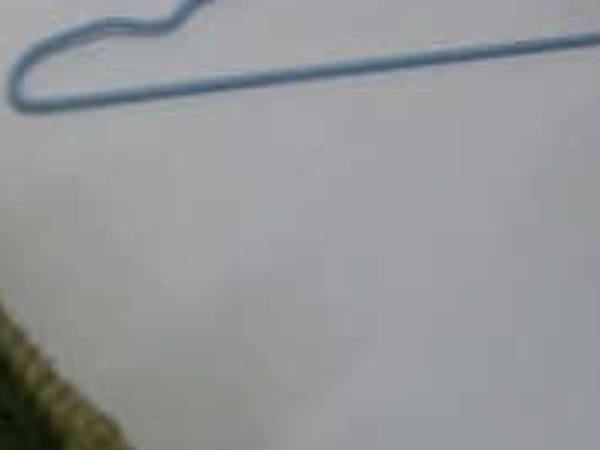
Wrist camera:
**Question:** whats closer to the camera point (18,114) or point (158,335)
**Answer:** point (158,335)

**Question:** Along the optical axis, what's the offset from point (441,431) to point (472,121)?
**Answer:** 8.0 cm

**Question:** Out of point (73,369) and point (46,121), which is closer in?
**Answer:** point (73,369)

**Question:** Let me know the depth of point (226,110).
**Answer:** 29.0 cm

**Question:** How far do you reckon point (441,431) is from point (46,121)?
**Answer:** 17.8 cm

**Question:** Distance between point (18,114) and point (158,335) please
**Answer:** 10.6 cm

